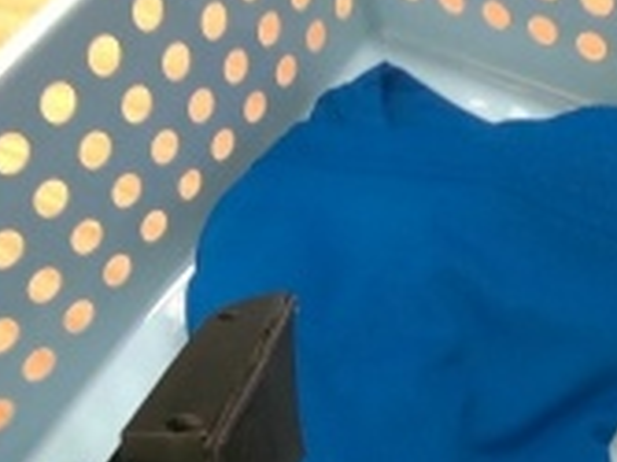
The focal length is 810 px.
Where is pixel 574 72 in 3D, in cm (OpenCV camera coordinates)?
(7.6, -4.6, 22.6)

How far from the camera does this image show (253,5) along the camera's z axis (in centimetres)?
21.7

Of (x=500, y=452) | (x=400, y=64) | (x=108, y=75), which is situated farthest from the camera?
(x=400, y=64)

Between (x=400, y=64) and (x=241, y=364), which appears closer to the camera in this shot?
(x=241, y=364)

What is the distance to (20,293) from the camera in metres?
0.191

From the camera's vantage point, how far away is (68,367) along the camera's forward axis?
0.692 feet

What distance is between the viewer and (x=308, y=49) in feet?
0.792

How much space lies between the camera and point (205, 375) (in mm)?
84

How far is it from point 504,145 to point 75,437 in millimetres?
134

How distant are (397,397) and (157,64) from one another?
0.098 m

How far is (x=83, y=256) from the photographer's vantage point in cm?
20.2

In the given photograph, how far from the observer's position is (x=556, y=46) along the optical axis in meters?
0.225

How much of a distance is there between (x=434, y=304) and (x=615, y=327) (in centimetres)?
4.4

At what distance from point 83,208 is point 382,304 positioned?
74mm

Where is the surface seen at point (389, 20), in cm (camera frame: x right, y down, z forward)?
(2.6, -6.6, 25.7)

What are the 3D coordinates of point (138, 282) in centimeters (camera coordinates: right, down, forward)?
(-4.4, 1.4, 22.0)

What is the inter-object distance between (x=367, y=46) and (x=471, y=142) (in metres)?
0.065

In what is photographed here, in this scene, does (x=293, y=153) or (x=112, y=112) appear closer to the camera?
(x=112, y=112)

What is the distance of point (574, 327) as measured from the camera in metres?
0.176

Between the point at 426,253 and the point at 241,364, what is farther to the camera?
the point at 426,253

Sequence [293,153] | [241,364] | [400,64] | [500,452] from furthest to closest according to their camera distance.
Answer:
[400,64]
[293,153]
[500,452]
[241,364]

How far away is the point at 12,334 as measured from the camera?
19.3cm

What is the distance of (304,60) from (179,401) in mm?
177
